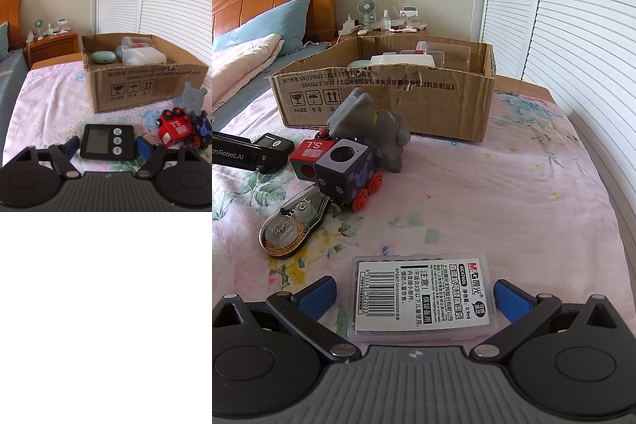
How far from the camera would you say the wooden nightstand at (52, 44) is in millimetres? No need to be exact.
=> 853 mm
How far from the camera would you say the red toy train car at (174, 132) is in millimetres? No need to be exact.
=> 135 mm
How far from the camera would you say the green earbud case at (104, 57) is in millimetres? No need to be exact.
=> 273 mm
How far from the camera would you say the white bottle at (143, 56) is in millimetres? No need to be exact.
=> 220 mm
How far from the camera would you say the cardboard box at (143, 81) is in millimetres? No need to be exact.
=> 168 mm
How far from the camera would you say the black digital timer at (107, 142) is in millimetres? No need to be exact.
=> 150 mm
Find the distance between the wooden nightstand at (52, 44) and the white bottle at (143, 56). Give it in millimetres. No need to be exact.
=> 920 mm
